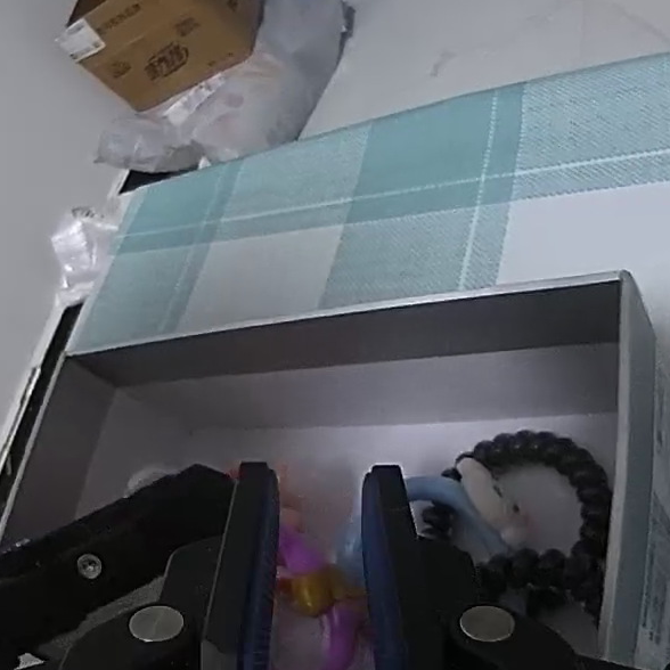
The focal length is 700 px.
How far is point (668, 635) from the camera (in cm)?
13.1
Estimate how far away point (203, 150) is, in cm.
106.0
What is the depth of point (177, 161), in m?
1.148
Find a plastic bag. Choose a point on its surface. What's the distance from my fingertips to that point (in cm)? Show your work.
Where the fingertips would meet: pixel (323, 496), depth ≈ 12.9 cm
Plastic bag: pixel (251, 106), depth ≈ 101.7 cm
Ahead = object depth - fingertip depth = 101.7 - 12.9 = 88.8 cm
Right of the fingertips ≈ -10.0 cm
Down from the fingertips ≈ -32.9 cm
Straight-line distance = √(ahead² + right² + down²) = √(88.8² + (-10.0)² + (-32.9)²) = 95.2 cm
